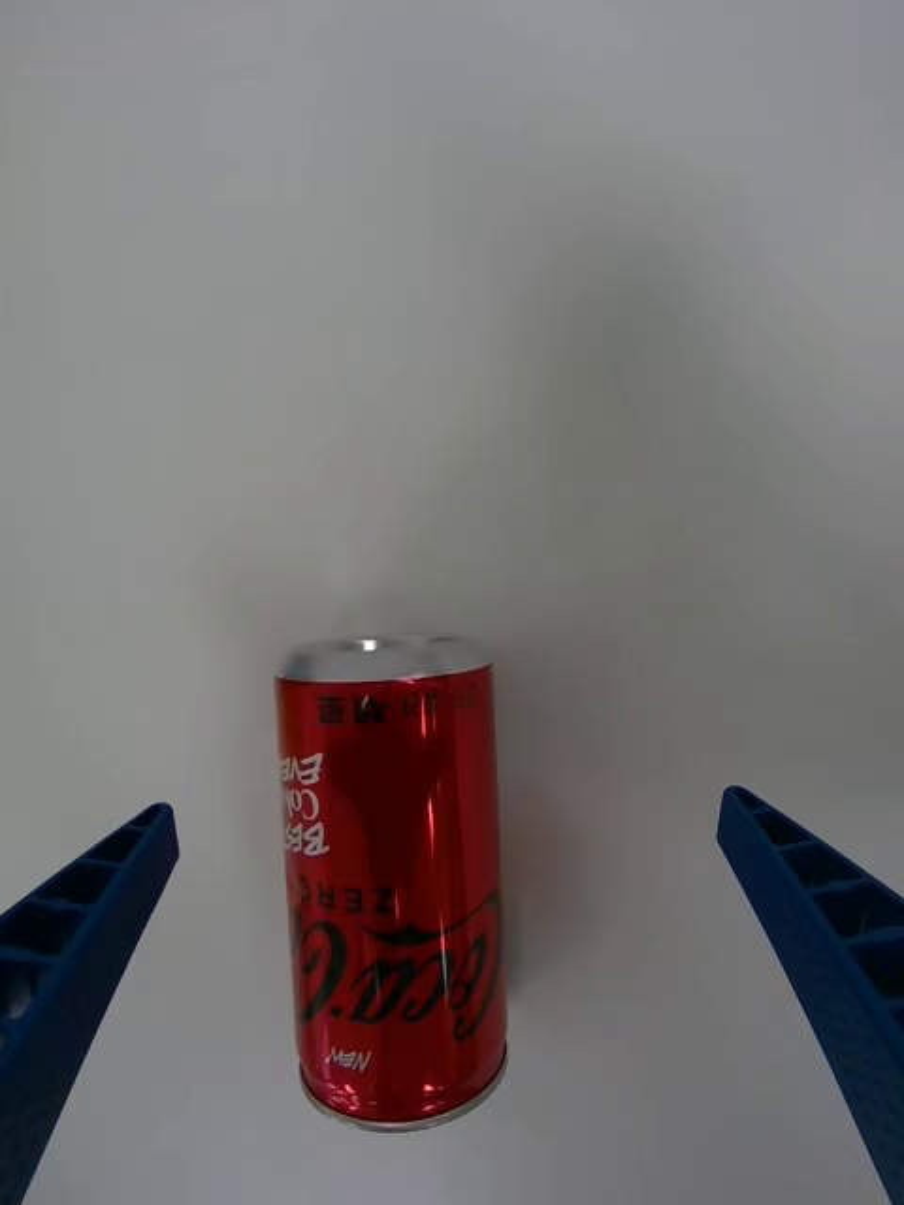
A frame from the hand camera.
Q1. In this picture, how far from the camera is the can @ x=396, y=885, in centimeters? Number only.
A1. 15.8

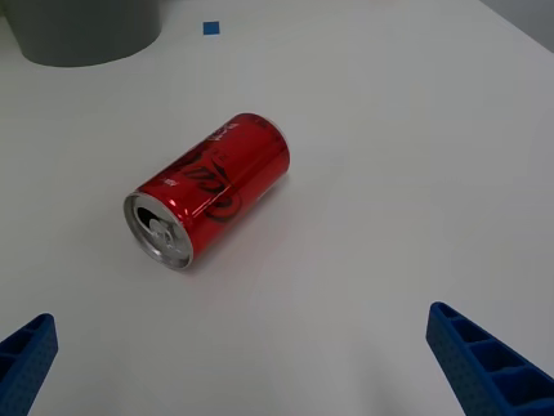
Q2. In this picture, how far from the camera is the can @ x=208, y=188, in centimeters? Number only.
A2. 28.4

